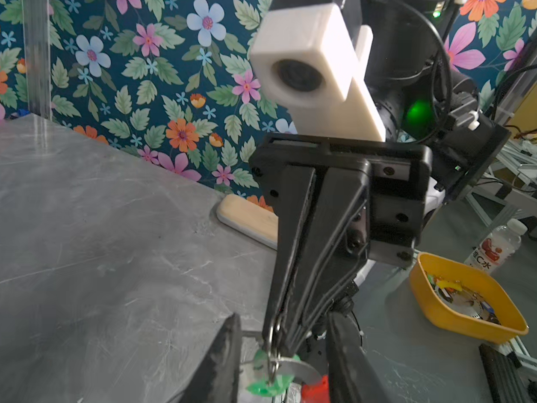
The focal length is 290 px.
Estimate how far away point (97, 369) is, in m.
0.362
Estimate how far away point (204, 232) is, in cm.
60.0
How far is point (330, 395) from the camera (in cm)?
8.2
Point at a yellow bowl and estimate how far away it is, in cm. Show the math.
Location: (437, 266)
Edges: (410, 283), (523, 318)
Span in the image = √((523 - 410)² + (318 - 283)²) = 118 px
Real span ≈ 26.3 cm
Distance = focal length · real span / span in the image = 290 · 26.3 / 118 = 64.6 cm
